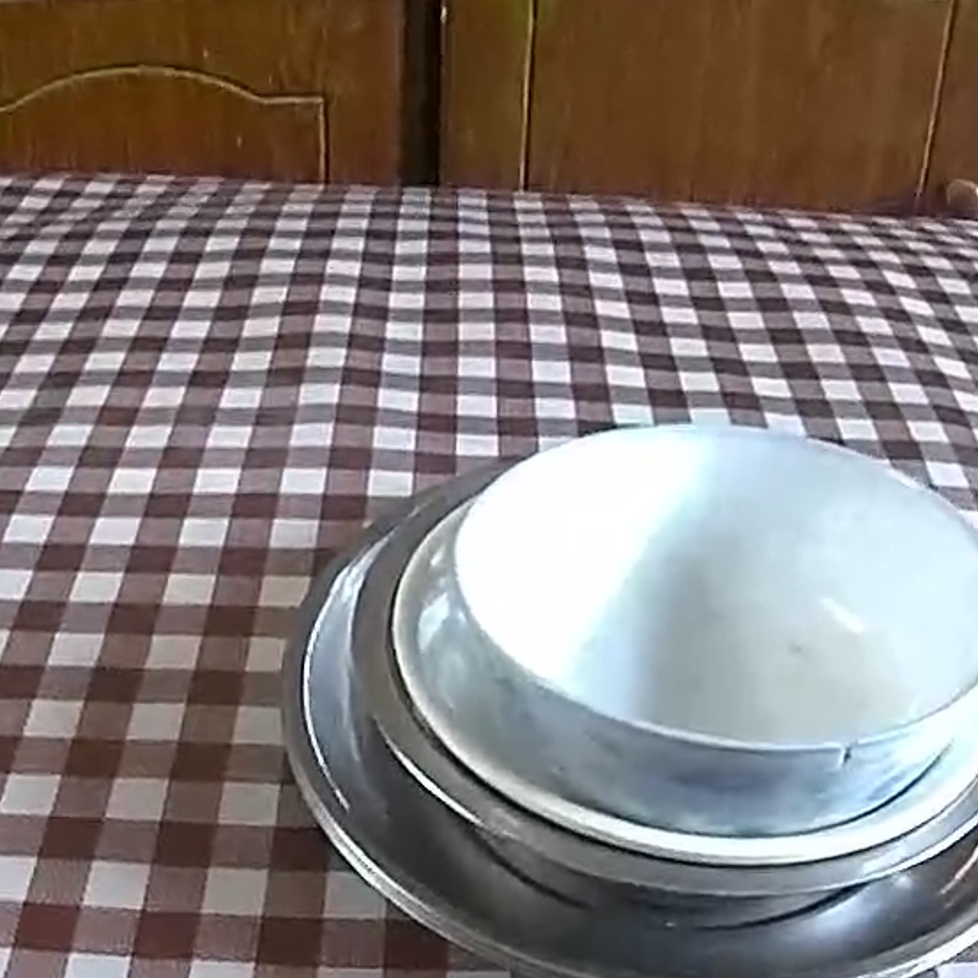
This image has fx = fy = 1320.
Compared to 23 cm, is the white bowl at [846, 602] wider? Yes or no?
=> No.
